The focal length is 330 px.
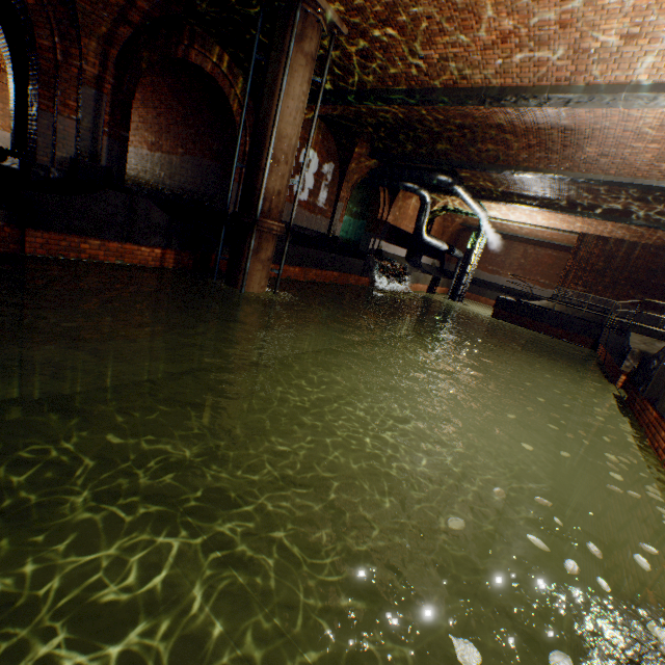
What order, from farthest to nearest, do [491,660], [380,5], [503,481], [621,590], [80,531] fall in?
[503,481]
[380,5]
[80,531]
[491,660]
[621,590]

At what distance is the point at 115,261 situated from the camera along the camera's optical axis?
23.7 feet

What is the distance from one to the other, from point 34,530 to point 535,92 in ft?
39.7

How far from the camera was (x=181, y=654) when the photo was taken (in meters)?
4.59

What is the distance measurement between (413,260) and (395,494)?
1916 cm

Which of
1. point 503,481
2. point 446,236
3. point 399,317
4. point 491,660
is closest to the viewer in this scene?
point 491,660

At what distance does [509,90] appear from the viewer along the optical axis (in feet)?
22.8

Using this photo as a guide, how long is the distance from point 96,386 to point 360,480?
699 cm

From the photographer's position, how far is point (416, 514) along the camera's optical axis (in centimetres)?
811

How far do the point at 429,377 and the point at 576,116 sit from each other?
1302cm

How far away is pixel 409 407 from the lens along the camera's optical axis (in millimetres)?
13930

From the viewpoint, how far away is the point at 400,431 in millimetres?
12164

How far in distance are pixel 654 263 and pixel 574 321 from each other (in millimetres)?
4863

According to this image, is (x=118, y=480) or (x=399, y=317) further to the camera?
(x=399, y=317)

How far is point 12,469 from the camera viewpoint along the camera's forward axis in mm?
6047

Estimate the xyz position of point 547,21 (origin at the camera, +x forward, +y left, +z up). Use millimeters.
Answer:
(5402, -3486, 5056)

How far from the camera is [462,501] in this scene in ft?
29.1

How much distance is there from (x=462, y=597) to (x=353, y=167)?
15.1 metres

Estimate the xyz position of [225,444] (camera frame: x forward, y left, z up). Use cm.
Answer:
(866, 278, -291)

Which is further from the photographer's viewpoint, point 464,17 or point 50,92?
point 50,92

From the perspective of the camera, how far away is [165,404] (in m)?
8.79

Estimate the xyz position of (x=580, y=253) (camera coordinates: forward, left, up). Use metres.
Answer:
(18.28, -13.63, 4.37)

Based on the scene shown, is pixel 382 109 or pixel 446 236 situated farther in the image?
pixel 446 236
